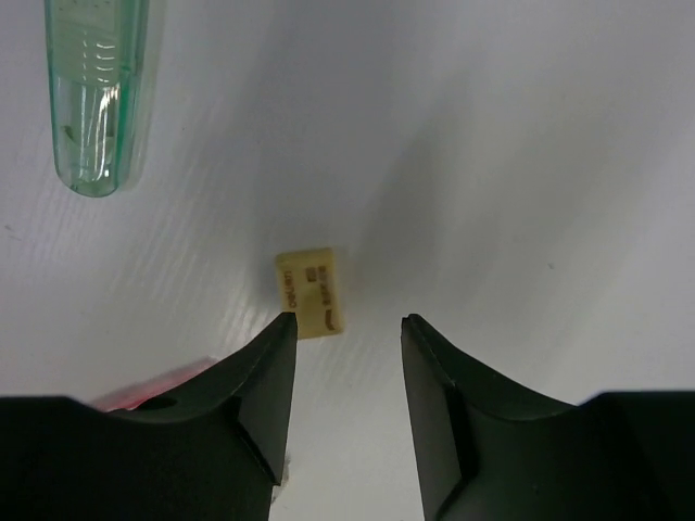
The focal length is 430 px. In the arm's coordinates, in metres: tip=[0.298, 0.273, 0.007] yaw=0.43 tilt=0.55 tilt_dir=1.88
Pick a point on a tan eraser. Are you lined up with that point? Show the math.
Tan eraser: at (310, 294)
Going straight down, the gripper lands at: (344, 308)
Error right in the picture ≈ -0.014 m
Error up in the picture ≈ 0.006 m
Picture right, in the arm's axes = (cos(yaw), sin(yaw)) = (cos(0.43), sin(0.43)) = (0.909, 0.417)
Picture up, in the arm's axes = (-sin(yaw), cos(yaw)) = (-0.417, 0.909)
Move = error right × picture right + error up × picture up = -0.014 × (0.909, 0.417) + 0.006 × (-0.417, 0.909) = (-0.015, 0.000) m
Goal = tip + move = (0.298, 0.273) + (-0.015, 0.000) = (0.283, 0.273) m
Distance to move = √((-0.015)² + 0.000²) = 0.015 m
Lined up (within 0.02 m)? 0.015 < 0.02, so yes
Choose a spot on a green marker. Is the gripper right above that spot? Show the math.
Green marker: at (97, 97)
Going straight down, the gripper lands at: (344, 308)
Error right in the picture ≈ -0.079 m
Error up in the picture ≈ 0.077 m
Picture right, in the arm's axes = (cos(yaw), sin(yaw)) = (cos(0.43), sin(0.43)) = (0.909, 0.417)
Picture up, in the arm's axes = (-sin(yaw), cos(yaw)) = (-0.417, 0.909)
Move = error right × picture right + error up × picture up = -0.079 × (0.909, 0.417) + 0.077 × (-0.417, 0.909) = (-0.104, 0.037) m
Goal = tip + move = (0.298, 0.273) + (-0.104, 0.037) = (0.194, 0.310) m
Distance to move = √((-0.104)² + 0.037²) = 0.110 m
Lined up (within 0.02 m)? 0.110 ≥ 0.02, so no
